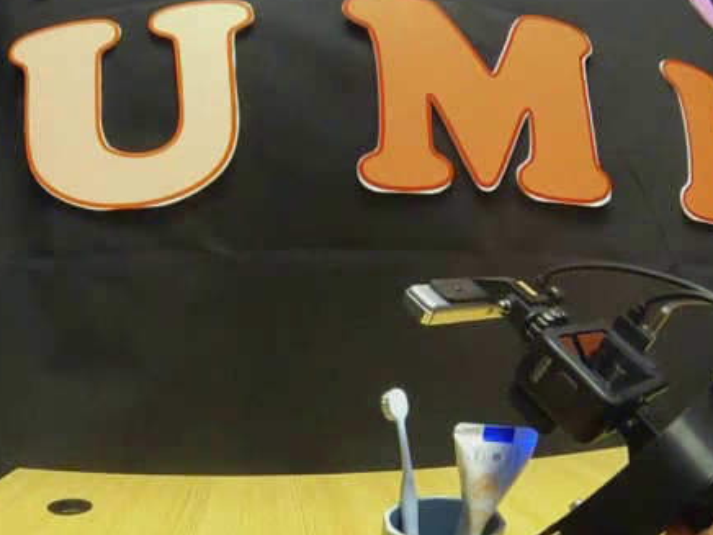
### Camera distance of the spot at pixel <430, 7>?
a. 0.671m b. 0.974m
a

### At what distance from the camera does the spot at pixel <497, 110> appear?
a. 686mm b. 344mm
a

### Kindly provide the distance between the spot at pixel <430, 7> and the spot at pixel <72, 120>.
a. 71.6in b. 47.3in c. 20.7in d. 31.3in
c

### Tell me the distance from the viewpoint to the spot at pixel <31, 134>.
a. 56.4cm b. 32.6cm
a

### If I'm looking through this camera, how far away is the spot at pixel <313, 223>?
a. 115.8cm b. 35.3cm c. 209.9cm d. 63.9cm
d

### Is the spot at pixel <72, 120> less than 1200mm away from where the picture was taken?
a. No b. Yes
b

